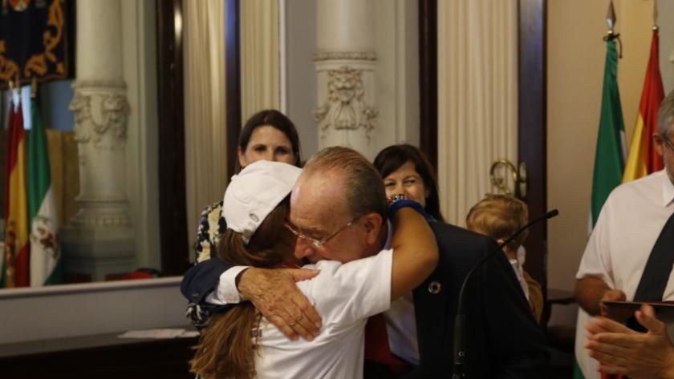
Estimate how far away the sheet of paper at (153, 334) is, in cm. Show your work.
Endpoints: (118, 335), (198, 333)
Physical size ≈ 39.8 cm
Size in the image = √((198 - 118)² + (335 - 333)²) = 80 px
Focal length ≈ 1060 px
Distance = focal length × physical size / size in the image = 1060 × 39.8 / 80 = 527.4 cm
